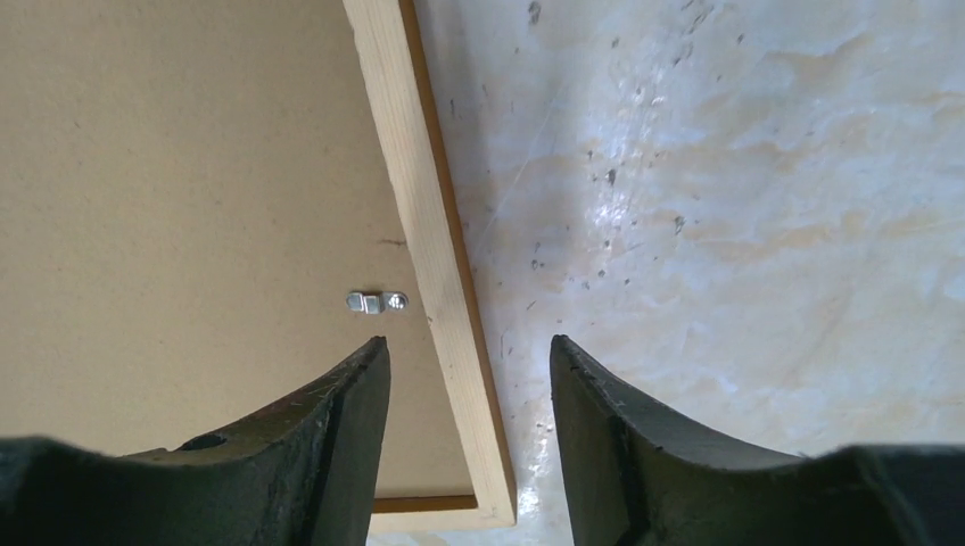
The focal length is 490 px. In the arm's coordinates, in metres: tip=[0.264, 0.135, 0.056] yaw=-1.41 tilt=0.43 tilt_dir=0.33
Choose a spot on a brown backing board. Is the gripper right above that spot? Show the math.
Brown backing board: pixel (199, 215)
Spot straight below the gripper: (480, 282)
Error right in the image ~ -0.104 m
Error up in the image ~ 0.024 m
Image right, in the arm's axes = (cos(yaw), sin(yaw)) = (cos(-1.41), sin(-1.41)) = (0.160, -0.987)
Image up, in the arm's axes = (-sin(yaw), cos(yaw)) = (0.987, 0.160)
Move = error right * image right + error up * image up = -0.104 * (0.160, -0.987) + 0.024 * (0.987, 0.160) = (0.007, 0.106) m
Goal = tip + move = (0.264, 0.135) + (0.007, 0.106) = (0.271, 0.241) m
Distance to move = sqrt(0.007**2 + 0.106**2) = 0.106 m
Lined up (within 0.02 m)? 0.106 >= 0.02, so no
